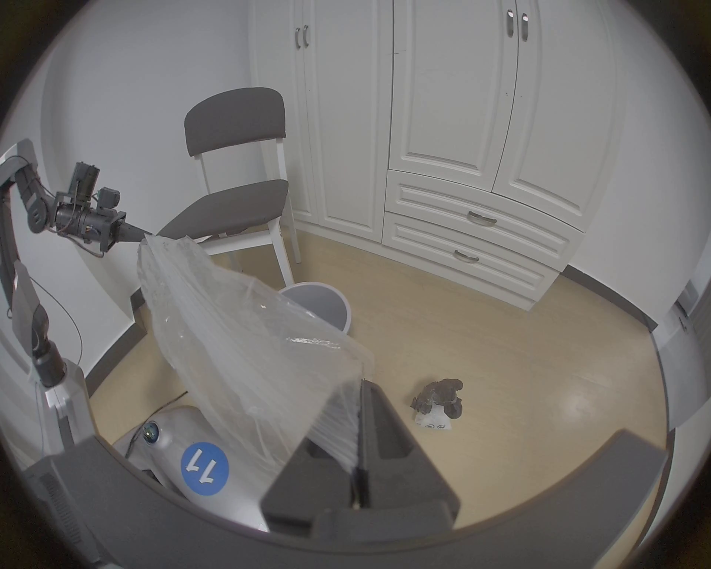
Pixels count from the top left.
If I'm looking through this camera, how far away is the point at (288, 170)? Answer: around 940 millimetres
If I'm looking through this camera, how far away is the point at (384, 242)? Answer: around 936 millimetres
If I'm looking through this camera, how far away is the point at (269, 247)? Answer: around 1094 millimetres
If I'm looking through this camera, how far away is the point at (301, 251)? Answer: around 1049 millimetres
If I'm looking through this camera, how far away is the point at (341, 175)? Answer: around 813 millimetres
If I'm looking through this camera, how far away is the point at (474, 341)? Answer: around 636 millimetres
